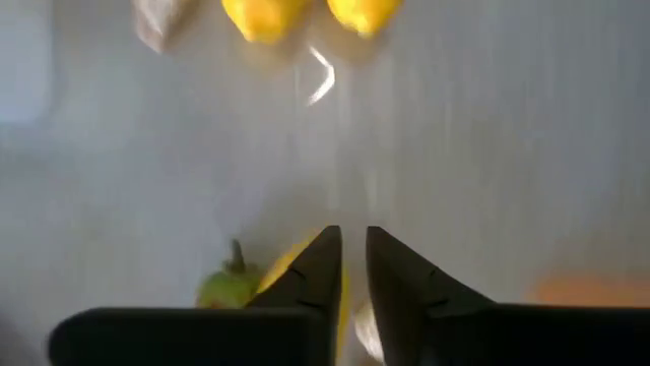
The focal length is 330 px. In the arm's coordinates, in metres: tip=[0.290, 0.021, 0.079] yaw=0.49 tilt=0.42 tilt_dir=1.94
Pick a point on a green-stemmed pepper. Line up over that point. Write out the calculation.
Green-stemmed pepper: pixel (225, 288)
Where the gripper would land: (338, 228)
Error right in the image ~ -0.057 m
Error up in the image ~ -0.026 m
Image right, in the arm's axes = (cos(yaw), sin(yaw)) = (cos(0.49), sin(0.49)) = (0.882, 0.471)
Image up, in the arm's axes = (-sin(yaw), cos(yaw)) = (-0.471, 0.882)
Move = error right * image right + error up * image up = -0.057 * (0.882, 0.471) + (-0.026) * (-0.471, 0.882) = (-0.038, -0.050) m
Goal = tip + move = (0.290, 0.021) + (-0.038, -0.050) = (0.252, -0.029) m
Distance to move = sqrt((-0.038)**2 + (-0.050)**2) = 0.063 m
Lined up already (within 0.02 m)? 0.063 >= 0.02, so no
